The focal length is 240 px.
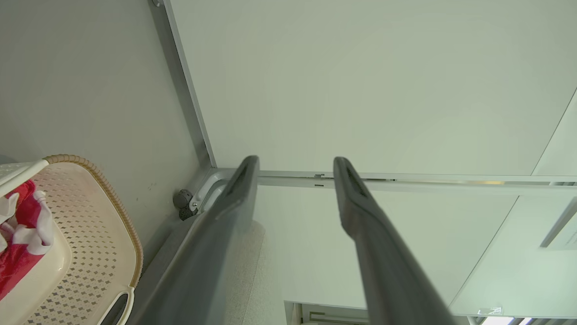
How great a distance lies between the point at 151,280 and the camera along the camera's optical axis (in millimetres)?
593

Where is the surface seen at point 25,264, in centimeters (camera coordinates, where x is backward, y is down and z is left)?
(-34.1, 15.1, 38.8)

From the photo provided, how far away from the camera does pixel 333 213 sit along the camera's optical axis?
3.392 feet

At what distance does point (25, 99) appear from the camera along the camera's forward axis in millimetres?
386

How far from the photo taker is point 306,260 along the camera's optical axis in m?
1.264

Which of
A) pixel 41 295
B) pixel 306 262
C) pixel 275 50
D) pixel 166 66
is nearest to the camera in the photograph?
pixel 41 295

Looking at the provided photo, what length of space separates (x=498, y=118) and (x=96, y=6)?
110.2 centimetres

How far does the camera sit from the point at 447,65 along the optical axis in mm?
632

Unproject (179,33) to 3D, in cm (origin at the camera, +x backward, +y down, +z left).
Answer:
(-67.0, -37.3, 31.1)

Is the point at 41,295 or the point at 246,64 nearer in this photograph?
the point at 41,295

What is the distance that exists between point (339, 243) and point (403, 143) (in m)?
0.585

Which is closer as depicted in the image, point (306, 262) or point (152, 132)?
point (152, 132)

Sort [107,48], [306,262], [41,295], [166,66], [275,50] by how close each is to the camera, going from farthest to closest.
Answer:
[306,262] → [166,66] → [275,50] → [107,48] → [41,295]

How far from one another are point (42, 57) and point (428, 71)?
0.873 metres

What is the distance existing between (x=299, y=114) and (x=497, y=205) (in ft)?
2.740

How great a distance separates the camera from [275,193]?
1.009 metres

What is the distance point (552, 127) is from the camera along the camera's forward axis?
0.693 meters

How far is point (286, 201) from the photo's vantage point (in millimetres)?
1029

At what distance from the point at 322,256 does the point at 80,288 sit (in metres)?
0.995

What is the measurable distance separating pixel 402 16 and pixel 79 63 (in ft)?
2.446

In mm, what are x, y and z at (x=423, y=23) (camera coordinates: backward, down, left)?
(-582, -351, -343)

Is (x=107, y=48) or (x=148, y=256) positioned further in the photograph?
(x=148, y=256)

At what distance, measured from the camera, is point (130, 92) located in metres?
0.610
